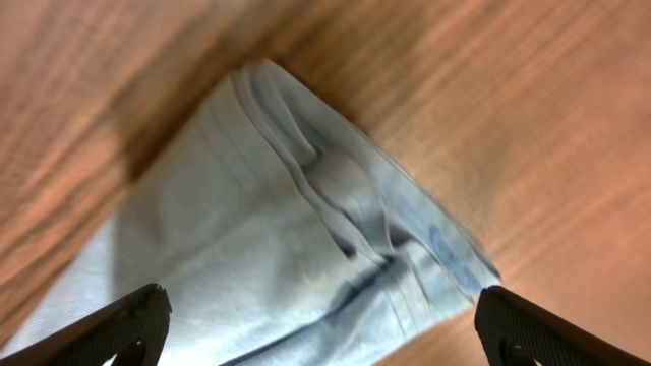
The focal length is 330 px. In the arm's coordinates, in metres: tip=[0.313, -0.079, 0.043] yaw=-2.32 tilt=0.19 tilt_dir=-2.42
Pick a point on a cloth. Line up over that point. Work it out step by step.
Cloth: at (376, 267)
Where the gripper would land: (304, 230)
Error right in the picture ≈ 0.031 m
Error up in the picture ≈ -0.023 m
Picture right, in the arm's axes = (cos(yaw), sin(yaw)) = (cos(-2.32), sin(-2.32)) = (-0.681, -0.732)
Picture up, in the arm's axes = (-sin(yaw), cos(yaw)) = (0.732, -0.681)
Move = error right * picture right + error up * picture up = 0.031 * (-0.681, -0.732) + (-0.023) * (0.732, -0.681) = (-0.038, -0.007) m
Goal = tip + move = (0.313, -0.079) + (-0.038, -0.007) = (0.275, -0.086) m
Length of the move = sqrt((-0.038)^2 + (-0.007)^2) = 0.039 m
Lined up before moving (within 0.02 m)? 0.039 >= 0.02, so no
